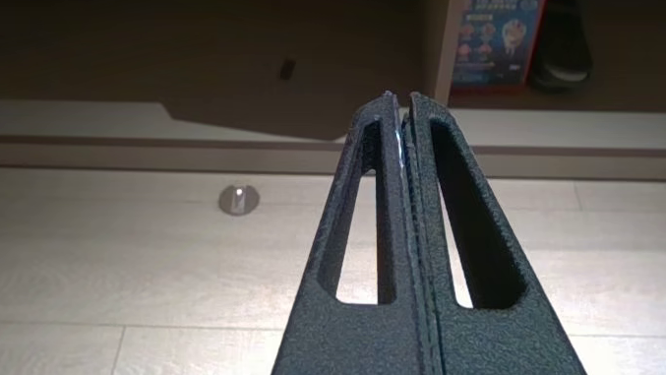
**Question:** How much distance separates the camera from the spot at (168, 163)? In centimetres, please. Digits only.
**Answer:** 95.0

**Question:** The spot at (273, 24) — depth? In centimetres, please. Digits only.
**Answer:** 106.8

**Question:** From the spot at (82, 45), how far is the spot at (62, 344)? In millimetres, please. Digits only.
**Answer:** 489

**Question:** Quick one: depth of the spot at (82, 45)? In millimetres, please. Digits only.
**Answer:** 1037

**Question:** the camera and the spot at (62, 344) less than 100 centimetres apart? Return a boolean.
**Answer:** True

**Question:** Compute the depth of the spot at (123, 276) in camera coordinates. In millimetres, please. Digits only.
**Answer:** 860

